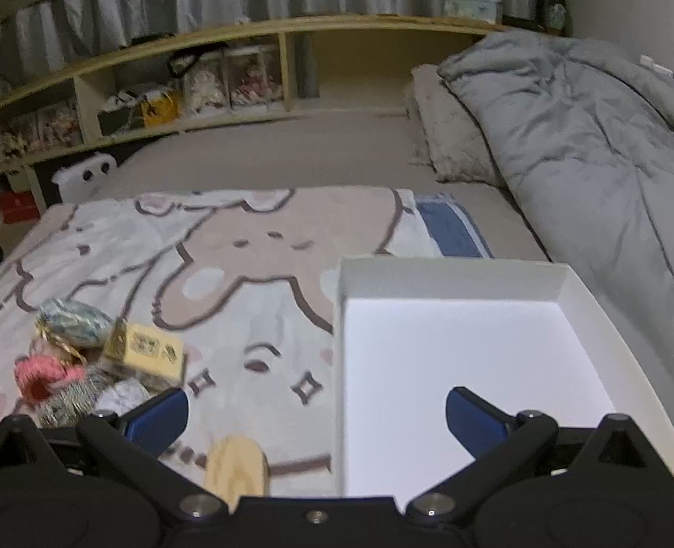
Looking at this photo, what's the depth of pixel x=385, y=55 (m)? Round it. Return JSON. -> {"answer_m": 1.21}
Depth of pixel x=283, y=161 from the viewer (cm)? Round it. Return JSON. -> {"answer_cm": 84}
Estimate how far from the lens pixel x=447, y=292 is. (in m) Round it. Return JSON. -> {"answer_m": 0.42}
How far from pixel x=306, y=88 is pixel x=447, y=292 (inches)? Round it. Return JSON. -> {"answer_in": 44}
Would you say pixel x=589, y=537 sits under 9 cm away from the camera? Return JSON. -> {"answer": true}
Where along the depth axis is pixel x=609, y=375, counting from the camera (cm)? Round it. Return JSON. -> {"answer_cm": 31}
